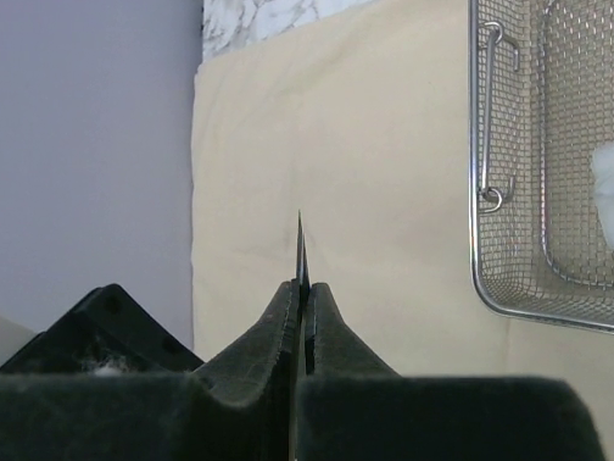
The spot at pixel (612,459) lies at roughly 30.6 cm from the camera.
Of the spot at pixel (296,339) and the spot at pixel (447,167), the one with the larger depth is the spot at pixel (447,167).
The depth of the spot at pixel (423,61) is 42.3 cm.
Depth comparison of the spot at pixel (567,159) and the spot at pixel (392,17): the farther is the spot at pixel (392,17).
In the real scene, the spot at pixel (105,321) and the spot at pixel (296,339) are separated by 13.3 cm, point to point.
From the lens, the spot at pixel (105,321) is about 20.3 cm away.
